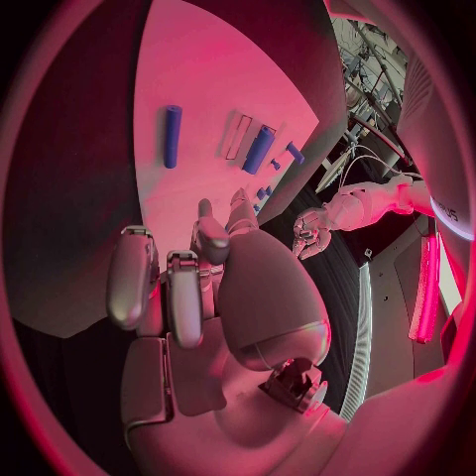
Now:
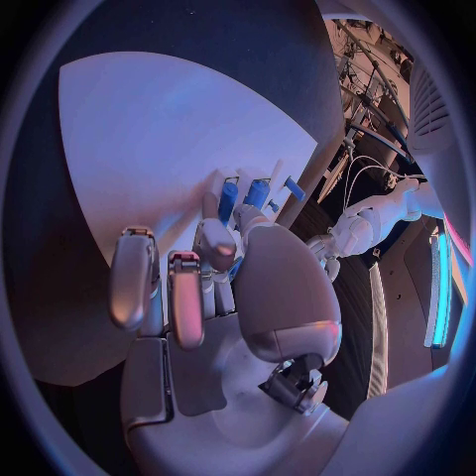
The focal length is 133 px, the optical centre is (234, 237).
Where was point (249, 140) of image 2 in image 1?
[262, 94]
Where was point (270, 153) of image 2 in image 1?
[277, 112]
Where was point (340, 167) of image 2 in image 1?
[341, 161]
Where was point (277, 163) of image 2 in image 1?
[282, 123]
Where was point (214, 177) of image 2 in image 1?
[233, 113]
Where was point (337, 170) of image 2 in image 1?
[338, 163]
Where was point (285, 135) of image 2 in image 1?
[290, 101]
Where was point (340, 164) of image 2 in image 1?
[341, 158]
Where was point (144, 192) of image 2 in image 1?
[183, 104]
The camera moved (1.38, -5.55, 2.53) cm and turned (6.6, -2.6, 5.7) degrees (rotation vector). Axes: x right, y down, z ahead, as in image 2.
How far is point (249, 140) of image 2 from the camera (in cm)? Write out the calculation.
Match in image 1: (262, 94)
Lens distortion: too large to triangulate
Depth by eye ≈ 12.0 cm
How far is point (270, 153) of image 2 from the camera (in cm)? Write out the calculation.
Match in image 1: (277, 112)
Lens distortion: too large to triangulate
Depth by eye ≈ 15.6 cm
